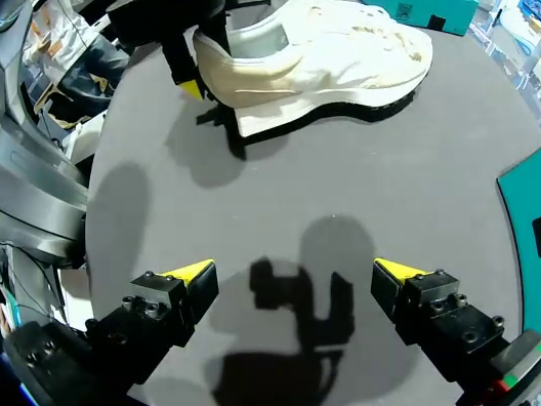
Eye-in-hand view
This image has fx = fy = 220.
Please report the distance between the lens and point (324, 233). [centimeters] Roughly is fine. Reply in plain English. Point (324, 233) has a depth from the camera of 20 cm.
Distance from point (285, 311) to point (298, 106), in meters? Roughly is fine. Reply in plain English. From point (298, 106) to point (285, 311) it is 0.21 m.
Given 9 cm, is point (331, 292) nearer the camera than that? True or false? False
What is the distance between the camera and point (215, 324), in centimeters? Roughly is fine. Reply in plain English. Along the camera's viewing axis, point (215, 324) is 19 cm out.
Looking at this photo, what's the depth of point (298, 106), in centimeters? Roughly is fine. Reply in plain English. Point (298, 106) lies at roughly 21 cm from the camera.
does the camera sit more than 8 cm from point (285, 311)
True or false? True
